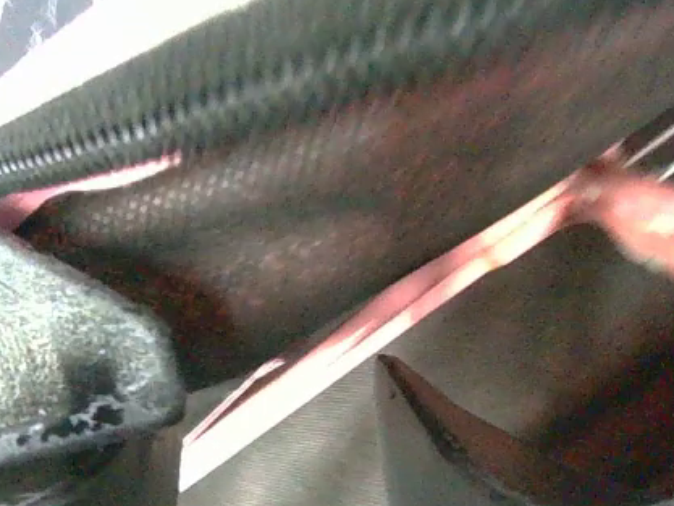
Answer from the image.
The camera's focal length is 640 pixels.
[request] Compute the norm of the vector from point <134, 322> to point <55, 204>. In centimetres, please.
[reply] 1.8 centimetres
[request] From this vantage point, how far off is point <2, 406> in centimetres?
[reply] 6.5 centimetres
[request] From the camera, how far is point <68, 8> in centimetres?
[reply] 35.2 centimetres
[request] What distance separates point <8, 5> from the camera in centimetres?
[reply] 36.6 centimetres
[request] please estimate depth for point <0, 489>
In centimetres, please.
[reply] 6.9 centimetres
